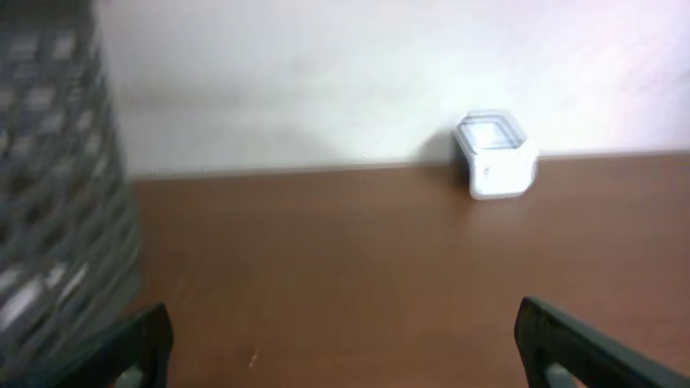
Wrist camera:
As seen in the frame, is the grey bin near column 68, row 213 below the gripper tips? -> no
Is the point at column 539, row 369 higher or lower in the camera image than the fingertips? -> lower
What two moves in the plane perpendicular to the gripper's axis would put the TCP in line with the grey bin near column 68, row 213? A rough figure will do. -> left: 20 cm, down: 5 cm
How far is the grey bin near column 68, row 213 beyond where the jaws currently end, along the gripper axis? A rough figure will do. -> 15 cm
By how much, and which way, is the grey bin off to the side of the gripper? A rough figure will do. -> left: 20 cm
